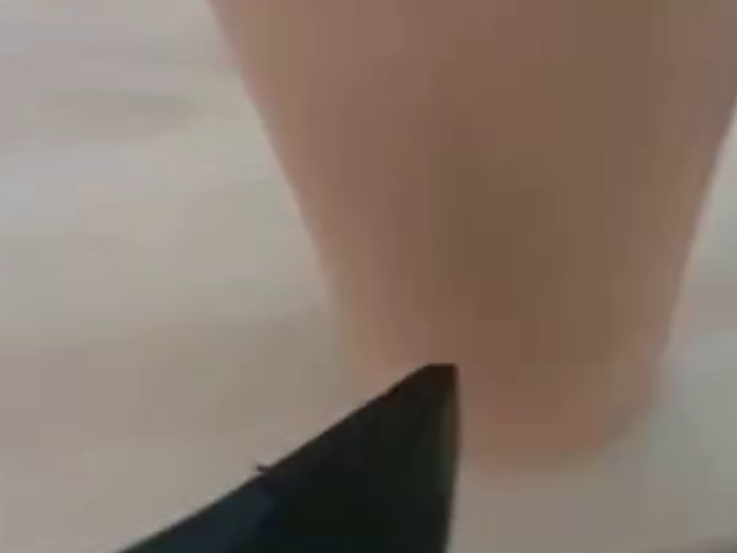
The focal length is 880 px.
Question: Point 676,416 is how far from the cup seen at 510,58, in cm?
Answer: 9.3 cm

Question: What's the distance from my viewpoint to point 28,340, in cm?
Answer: 18.6 cm

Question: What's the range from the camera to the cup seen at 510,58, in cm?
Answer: 8.2 cm

